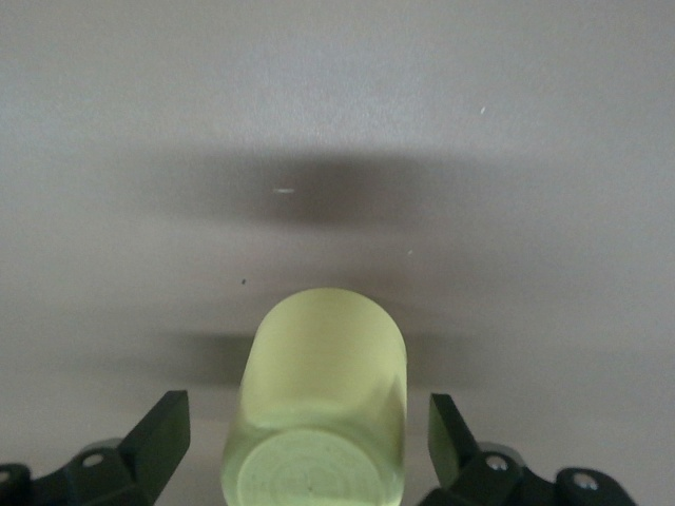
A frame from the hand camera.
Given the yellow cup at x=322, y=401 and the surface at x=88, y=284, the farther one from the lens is the surface at x=88, y=284.
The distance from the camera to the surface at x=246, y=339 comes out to 20.1 cm.
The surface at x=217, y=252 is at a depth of 19.3 cm.
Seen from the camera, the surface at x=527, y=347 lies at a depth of 19.7 cm.
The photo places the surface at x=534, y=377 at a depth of 20.0 cm.
